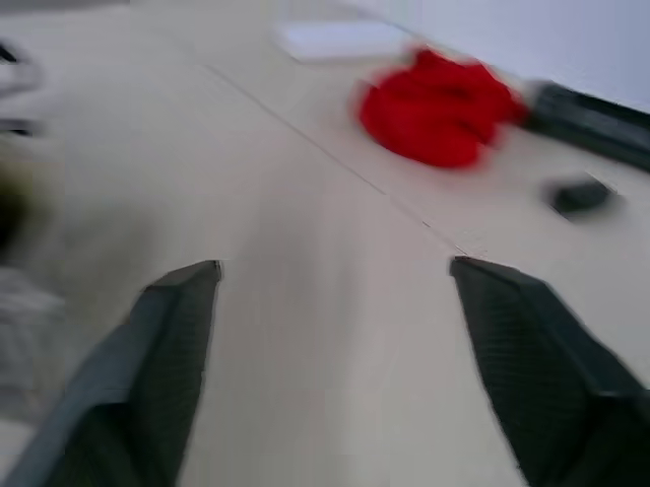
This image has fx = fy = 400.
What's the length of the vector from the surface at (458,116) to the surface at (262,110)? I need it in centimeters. ~21.7 cm.
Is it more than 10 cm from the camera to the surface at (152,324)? No.
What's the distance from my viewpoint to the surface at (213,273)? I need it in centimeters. ~9.8 cm.
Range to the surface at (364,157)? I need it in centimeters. ~41.3 cm.
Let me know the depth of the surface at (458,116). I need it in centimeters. ~41.9 cm.
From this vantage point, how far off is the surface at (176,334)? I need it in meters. ~0.068 m.
